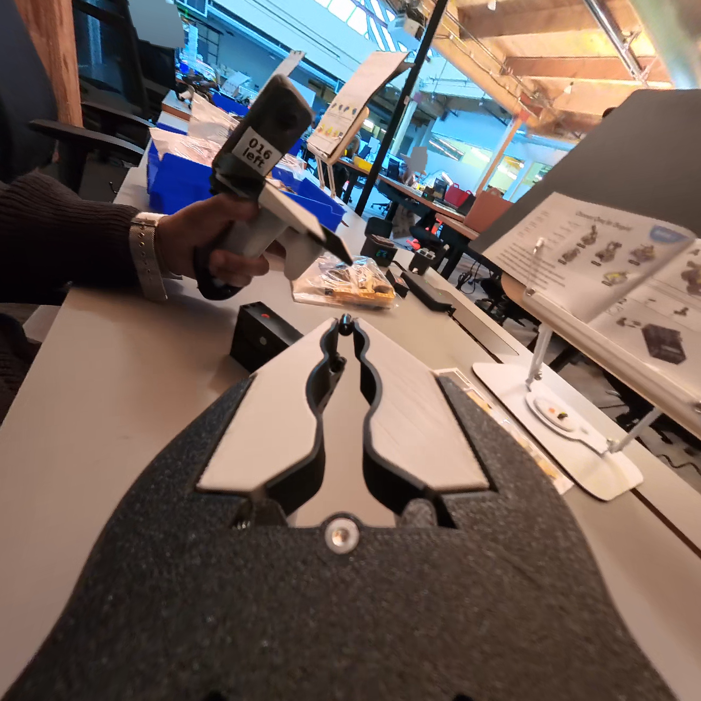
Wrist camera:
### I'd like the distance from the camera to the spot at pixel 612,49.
around 3958 mm

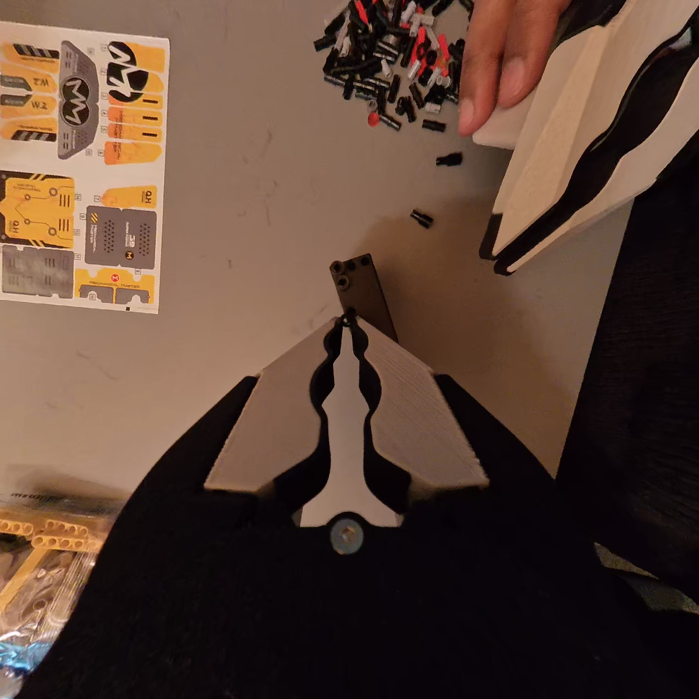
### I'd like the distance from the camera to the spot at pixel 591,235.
around 218 mm

